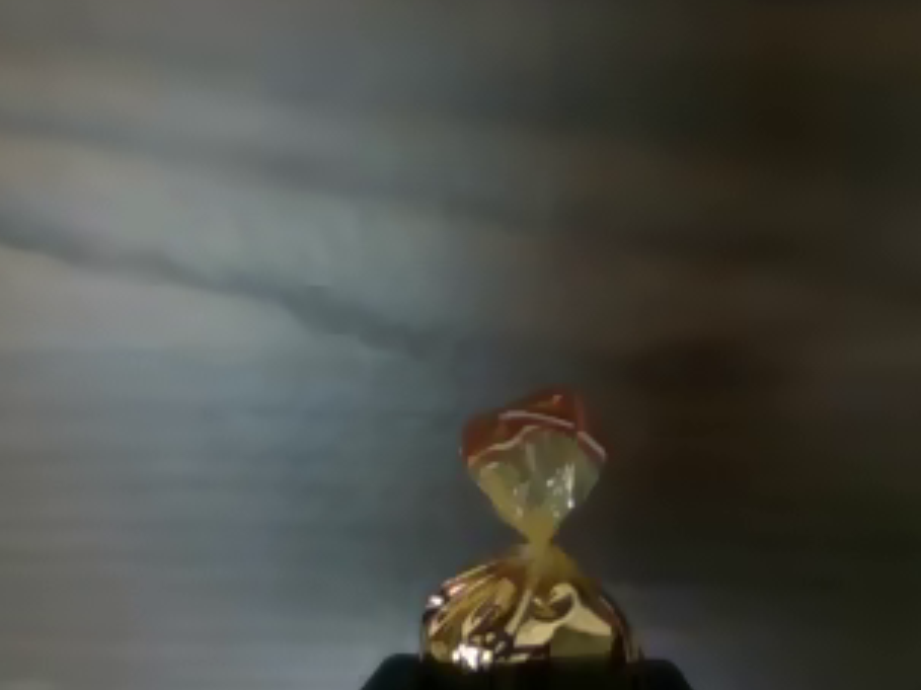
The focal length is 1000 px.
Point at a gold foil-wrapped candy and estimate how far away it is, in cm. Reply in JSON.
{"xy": [530, 639], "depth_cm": 9.0}
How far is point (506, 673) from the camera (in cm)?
8.9
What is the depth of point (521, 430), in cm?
10.0
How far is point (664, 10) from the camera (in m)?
0.139
